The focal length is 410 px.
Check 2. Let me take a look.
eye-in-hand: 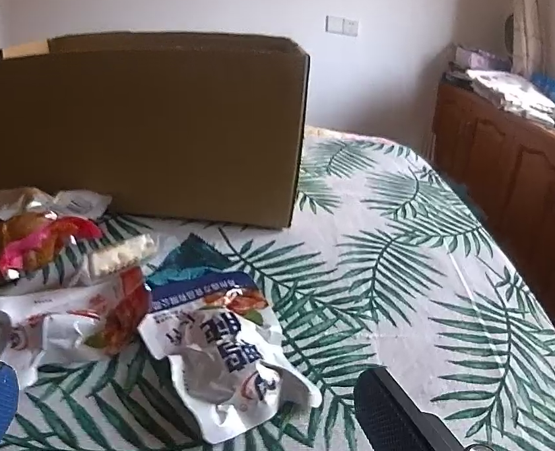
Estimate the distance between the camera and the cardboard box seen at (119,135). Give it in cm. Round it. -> 25 cm
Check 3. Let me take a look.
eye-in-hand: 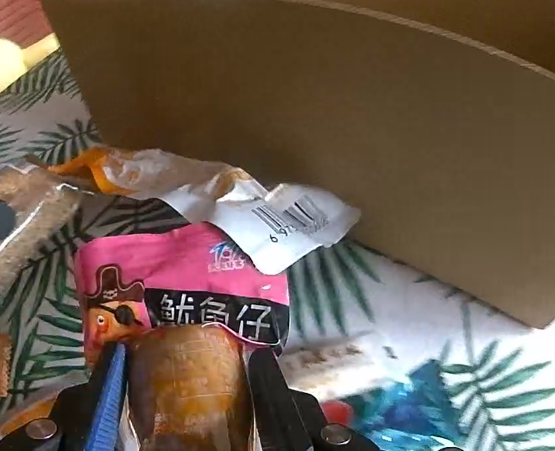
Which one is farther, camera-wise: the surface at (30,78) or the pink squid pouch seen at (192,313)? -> The surface at (30,78)
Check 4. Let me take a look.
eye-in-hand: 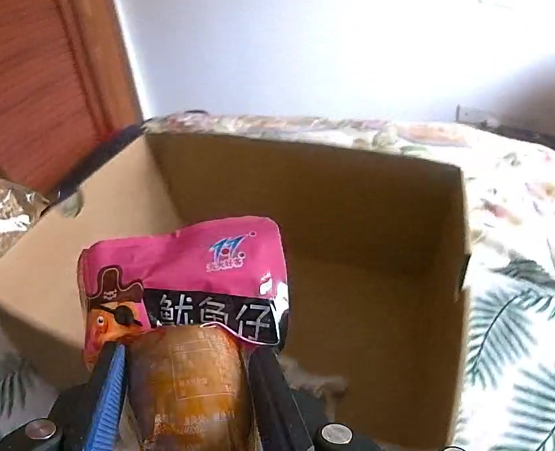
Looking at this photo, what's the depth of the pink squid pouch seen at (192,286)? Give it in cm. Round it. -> 13 cm
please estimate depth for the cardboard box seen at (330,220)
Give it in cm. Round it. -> 37 cm
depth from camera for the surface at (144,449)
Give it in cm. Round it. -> 9 cm
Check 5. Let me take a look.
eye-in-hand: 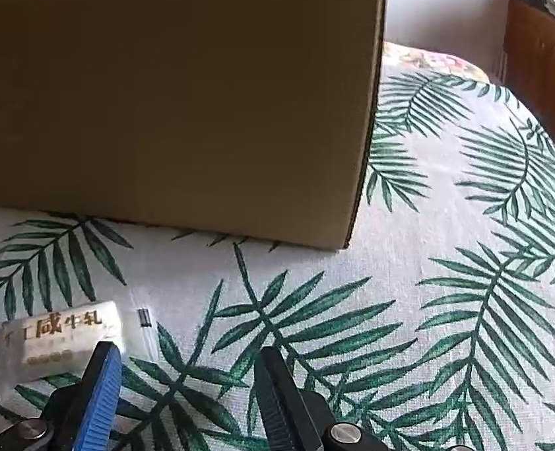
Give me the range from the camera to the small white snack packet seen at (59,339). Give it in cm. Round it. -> 12 cm
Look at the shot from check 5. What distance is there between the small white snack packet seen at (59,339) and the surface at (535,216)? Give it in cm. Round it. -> 25 cm
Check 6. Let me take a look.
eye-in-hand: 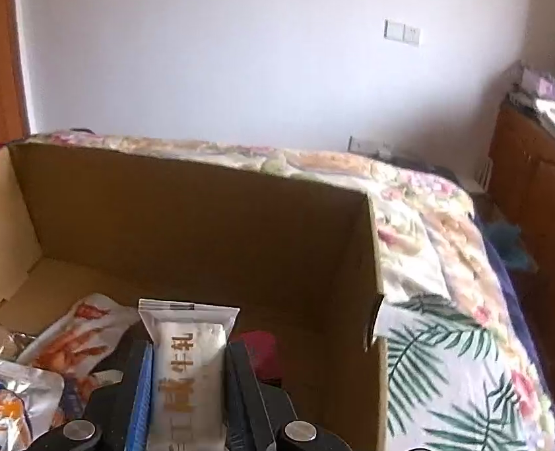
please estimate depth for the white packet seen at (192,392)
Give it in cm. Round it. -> 10 cm
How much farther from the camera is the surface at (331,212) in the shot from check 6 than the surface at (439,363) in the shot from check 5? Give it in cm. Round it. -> 15 cm
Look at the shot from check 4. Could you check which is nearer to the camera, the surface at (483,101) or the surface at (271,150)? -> The surface at (271,150)
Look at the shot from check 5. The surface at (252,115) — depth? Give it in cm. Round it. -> 14 cm
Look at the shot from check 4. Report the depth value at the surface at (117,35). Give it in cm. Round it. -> 196 cm
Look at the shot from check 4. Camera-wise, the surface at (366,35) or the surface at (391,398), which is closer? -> The surface at (391,398)
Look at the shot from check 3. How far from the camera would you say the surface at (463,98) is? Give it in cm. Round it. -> 12 cm
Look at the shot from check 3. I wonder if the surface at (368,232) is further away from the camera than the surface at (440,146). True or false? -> True
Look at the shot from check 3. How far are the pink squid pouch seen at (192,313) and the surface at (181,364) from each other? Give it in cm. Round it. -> 2 cm
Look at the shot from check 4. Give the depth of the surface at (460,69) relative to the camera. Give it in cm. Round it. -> 171 cm
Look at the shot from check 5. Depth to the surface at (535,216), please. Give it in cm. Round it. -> 21 cm
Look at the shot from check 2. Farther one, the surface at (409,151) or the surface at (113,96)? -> The surface at (409,151)
